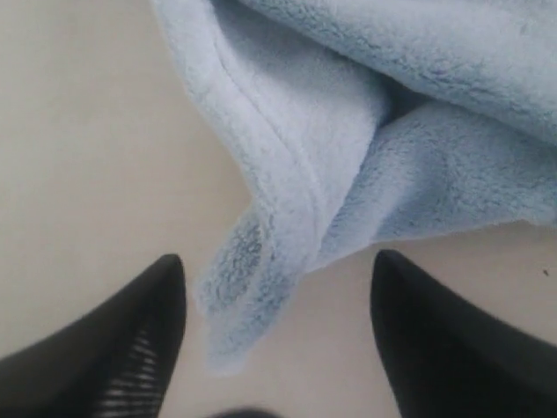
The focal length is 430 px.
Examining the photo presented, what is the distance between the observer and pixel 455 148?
13.4 centimetres

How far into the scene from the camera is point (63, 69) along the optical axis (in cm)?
22.0

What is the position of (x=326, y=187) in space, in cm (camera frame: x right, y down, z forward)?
(1.4, -0.6, 13.1)

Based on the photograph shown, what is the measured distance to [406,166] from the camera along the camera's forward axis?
0.458ft

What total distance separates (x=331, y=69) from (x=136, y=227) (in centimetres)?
13.3

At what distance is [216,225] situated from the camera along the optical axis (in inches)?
8.20

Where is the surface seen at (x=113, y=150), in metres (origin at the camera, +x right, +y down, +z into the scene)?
(-0.083, -0.030, 0.219)

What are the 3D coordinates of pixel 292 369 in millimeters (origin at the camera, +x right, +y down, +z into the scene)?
(7, 75, 207)

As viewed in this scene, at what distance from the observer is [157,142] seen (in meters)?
0.21

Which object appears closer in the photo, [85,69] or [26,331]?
[85,69]

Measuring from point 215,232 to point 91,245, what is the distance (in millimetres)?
73

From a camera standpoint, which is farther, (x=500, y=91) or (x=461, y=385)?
(x=500, y=91)

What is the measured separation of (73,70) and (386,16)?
0.16 m

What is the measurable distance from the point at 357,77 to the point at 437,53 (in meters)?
0.03

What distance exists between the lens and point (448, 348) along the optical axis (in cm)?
7.7

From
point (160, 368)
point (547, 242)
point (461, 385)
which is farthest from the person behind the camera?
point (547, 242)

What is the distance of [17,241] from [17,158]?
0.05 m

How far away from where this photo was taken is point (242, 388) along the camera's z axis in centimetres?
21.7

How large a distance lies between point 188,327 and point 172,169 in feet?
0.26

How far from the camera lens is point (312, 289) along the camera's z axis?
19.9 cm

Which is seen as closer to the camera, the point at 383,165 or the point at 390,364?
the point at 390,364

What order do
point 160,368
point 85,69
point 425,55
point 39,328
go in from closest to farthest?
point 160,368 < point 425,55 < point 85,69 < point 39,328

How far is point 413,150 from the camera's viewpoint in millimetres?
138
